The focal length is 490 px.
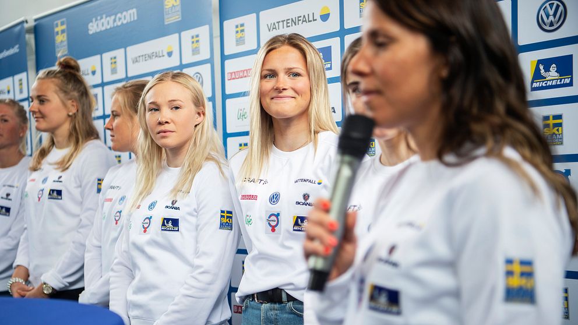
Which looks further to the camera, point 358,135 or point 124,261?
point 124,261

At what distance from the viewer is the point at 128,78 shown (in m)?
3.61

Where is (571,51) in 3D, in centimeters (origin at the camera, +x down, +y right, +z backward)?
(-41, 105, -183)

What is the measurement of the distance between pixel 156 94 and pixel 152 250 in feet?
2.37

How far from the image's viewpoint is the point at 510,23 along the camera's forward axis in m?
1.98

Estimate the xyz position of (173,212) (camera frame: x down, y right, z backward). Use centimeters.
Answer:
(22, -50, -214)

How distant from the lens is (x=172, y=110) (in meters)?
2.30

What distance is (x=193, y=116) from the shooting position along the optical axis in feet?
7.75

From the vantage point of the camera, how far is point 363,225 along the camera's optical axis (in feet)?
4.84

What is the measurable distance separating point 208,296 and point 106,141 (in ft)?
7.44

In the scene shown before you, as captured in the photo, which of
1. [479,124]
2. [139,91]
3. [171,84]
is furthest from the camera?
[139,91]

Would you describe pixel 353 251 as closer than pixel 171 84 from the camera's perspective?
Yes

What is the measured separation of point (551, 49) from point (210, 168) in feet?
4.82

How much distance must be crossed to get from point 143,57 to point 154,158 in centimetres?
130

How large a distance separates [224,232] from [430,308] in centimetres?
144

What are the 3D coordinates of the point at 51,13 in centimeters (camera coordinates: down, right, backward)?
(-125, -199, -414)

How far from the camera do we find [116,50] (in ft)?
12.1

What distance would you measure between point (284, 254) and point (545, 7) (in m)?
1.37

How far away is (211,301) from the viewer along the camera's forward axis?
203 centimetres

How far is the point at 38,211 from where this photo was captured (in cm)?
302

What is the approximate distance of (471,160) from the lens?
0.75 m

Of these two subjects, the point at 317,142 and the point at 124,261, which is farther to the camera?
the point at 124,261

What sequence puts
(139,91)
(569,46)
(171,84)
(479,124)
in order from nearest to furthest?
1. (479,124)
2. (569,46)
3. (171,84)
4. (139,91)
